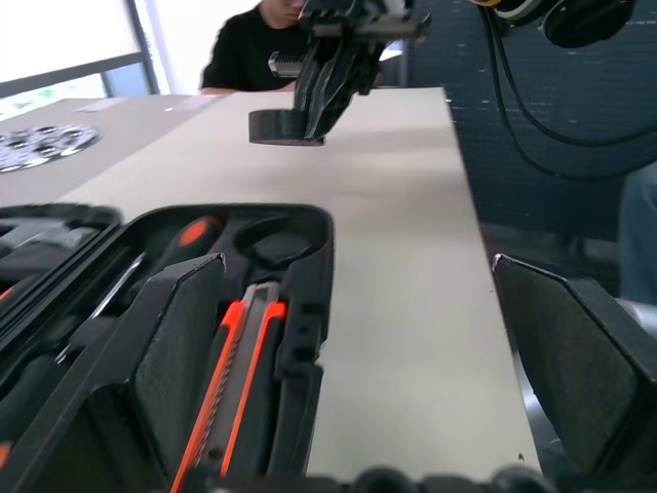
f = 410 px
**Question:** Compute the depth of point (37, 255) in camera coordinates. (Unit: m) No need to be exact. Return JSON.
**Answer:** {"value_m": 0.25}

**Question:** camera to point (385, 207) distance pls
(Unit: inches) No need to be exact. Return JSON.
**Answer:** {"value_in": 13}

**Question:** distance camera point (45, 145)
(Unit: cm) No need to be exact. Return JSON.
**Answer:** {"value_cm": 54}

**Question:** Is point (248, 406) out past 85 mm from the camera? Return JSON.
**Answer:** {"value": true}

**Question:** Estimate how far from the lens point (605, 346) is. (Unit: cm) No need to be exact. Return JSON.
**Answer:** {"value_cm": 6}

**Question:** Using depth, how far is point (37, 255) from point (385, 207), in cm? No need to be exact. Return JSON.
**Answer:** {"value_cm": 24}

